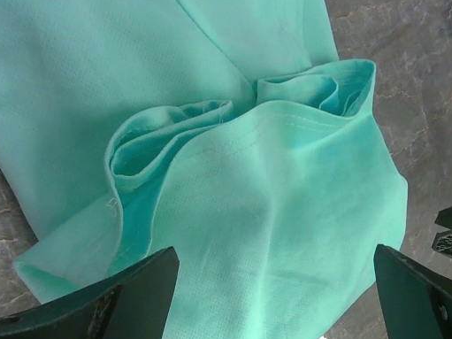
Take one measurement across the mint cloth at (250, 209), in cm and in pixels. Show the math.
Real span: about 21.6 cm
Edges: (23, 209), (405, 209)
Span in the image = 405 - 23 = 382 px
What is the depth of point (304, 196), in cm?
21.8
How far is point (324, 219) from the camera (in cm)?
21.8
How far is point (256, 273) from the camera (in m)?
0.187
